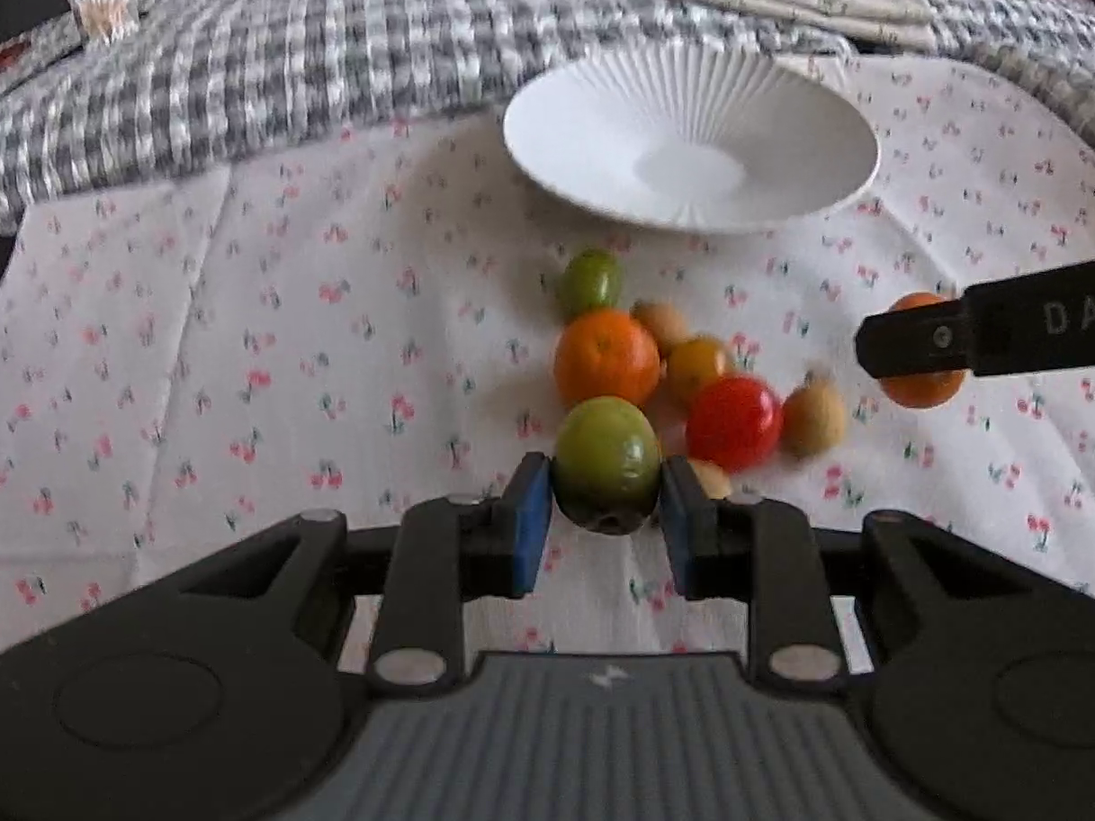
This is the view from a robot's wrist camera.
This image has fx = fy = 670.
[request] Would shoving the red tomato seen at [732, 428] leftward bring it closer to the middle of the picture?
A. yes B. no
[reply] A
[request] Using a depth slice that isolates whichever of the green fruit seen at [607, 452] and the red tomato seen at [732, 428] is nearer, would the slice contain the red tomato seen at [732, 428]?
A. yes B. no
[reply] B
